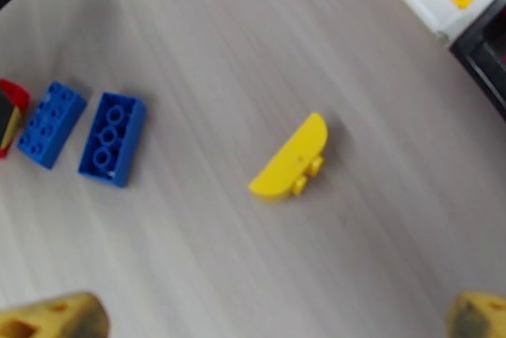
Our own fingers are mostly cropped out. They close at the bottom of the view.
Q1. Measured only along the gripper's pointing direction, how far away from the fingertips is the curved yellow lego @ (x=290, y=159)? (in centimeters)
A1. 14.7 cm

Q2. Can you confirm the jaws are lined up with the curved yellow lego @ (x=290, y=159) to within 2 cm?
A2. No

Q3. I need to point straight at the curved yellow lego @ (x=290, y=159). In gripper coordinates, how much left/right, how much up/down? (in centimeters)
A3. Right 0.3 cm and down 4.2 cm

